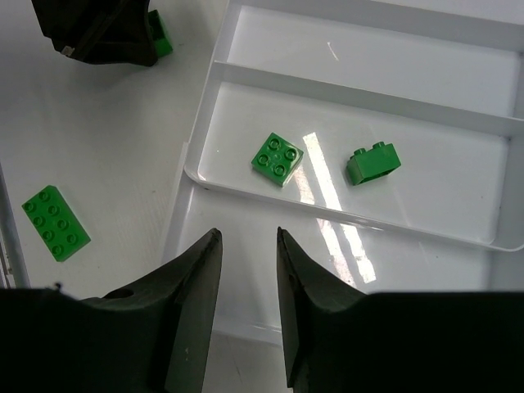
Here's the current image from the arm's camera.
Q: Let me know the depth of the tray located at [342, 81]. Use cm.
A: 29 cm
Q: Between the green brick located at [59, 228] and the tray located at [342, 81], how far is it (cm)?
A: 29 cm
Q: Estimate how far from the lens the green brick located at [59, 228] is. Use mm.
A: 280 mm
